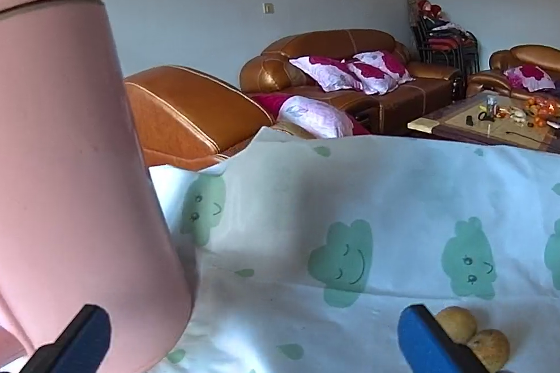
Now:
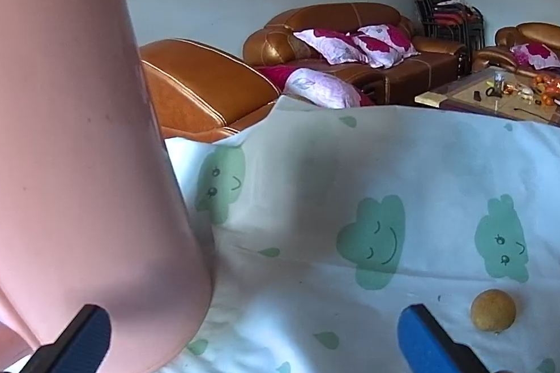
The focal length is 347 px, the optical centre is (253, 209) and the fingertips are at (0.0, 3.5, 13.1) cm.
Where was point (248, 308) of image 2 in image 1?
[222, 322]
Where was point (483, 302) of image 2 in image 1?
[442, 319]
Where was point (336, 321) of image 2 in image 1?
[302, 335]
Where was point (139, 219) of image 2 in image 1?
[124, 238]
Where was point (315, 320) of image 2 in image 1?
[281, 333]
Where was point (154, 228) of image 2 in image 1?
[138, 247]
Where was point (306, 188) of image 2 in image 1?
[279, 214]
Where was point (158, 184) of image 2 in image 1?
[141, 208]
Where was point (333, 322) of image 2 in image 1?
[299, 335]
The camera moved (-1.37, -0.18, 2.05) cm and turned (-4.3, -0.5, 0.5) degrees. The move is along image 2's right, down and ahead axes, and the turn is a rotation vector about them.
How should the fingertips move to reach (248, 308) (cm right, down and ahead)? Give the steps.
In image 1: (222, 322)
Lens distortion: too large to triangulate
Depth ≈ 19.1 cm
Right of the camera ≈ -0.2 cm
Down from the camera ≈ 5.6 cm
Offset = (right, down, depth) - fingertips = (-0.2, 5.6, 19.1) - (0.0, 3.5, 13.1) = (-0.2, 2.1, 6.0) cm
Would the fingertips close on that exact spot? no
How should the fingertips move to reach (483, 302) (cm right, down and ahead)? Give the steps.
In image 1: (442, 319)
Lens distortion: too large to triangulate
Depth ≈ 15.0 cm
Right of the camera ≈ 12.2 cm
Down from the camera ≈ 5.0 cm
Offset = (right, down, depth) - fingertips = (12.2, 5.0, 15.0) - (0.0, 3.5, 13.1) = (12.2, 1.5, 1.9) cm
Would the fingertips close on that exact spot? no
